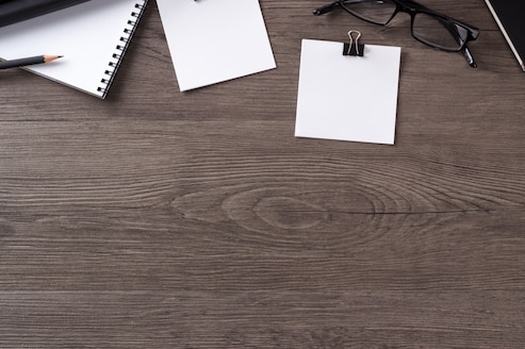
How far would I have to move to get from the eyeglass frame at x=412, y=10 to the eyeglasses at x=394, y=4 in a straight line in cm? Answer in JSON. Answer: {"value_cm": 1.8}
